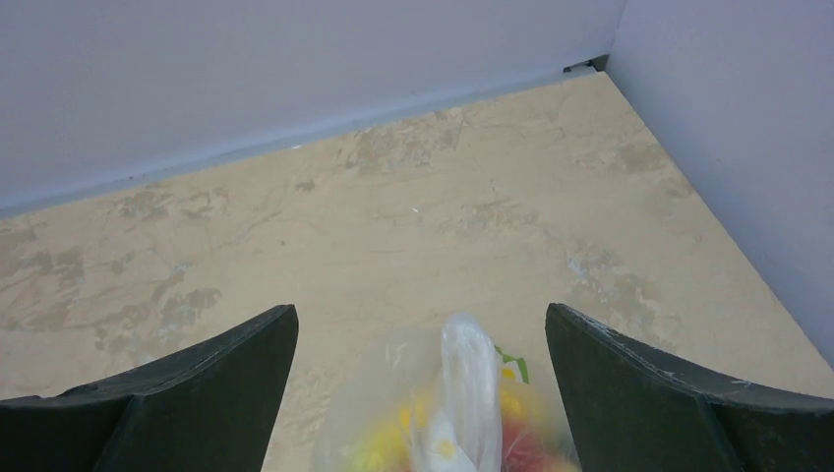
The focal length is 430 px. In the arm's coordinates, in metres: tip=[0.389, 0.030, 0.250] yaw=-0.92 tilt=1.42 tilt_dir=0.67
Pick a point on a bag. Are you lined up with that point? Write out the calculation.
Bag: at (439, 410)
Where the gripper would land if it went straight down: (444, 396)
Offset right in the picture ≈ -0.003 m
Offset up in the picture ≈ -0.006 m
Picture right, in the arm's axes = (cos(yaw), sin(yaw)) = (cos(-0.92), sin(-0.92)) = (0.606, -0.796)
Picture up, in the arm's axes = (-sin(yaw), cos(yaw)) = (0.796, 0.606)
Move = offset right × picture right + offset up × picture up = -0.003 × (0.606, -0.796) + (-0.006) × (0.796, 0.606) = (-0.007, -0.001) m
Target = tip + move = (0.389, 0.030) + (-0.007, -0.001) = (0.382, 0.029) m
Distance to move = √((-0.007)² + (-0.001)²) = 0.007 m
Lined up (within 0.02 m)? 0.007 < 0.02, so yes
